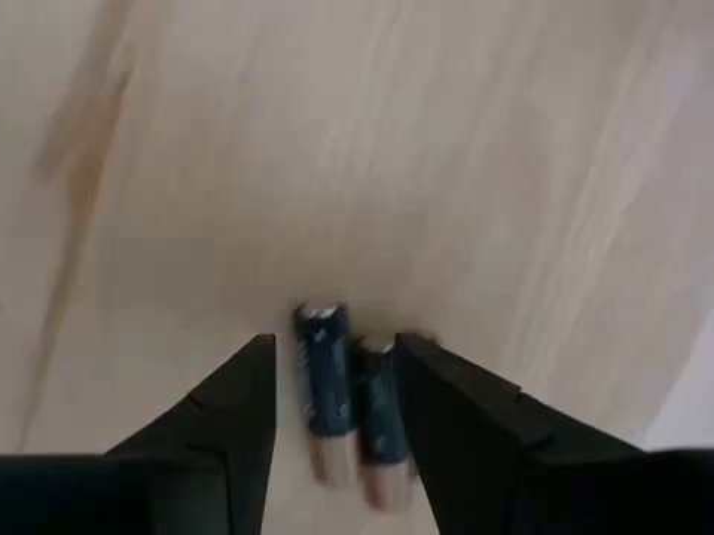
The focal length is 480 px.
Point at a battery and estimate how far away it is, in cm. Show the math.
Location: (320, 321)
Edge pixels: (301, 397), (351, 392)
Span in the image = sqrt((351 - 301)^2 + (397 - 392)^2) = 50 px
True span ≈ 1.3 cm
Distance from the camera = focal length * true span / span in the image = 480 * 1.3 / 50 = 12.5 cm
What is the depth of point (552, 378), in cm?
14.7
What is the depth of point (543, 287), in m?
0.139
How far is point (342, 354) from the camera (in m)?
0.119
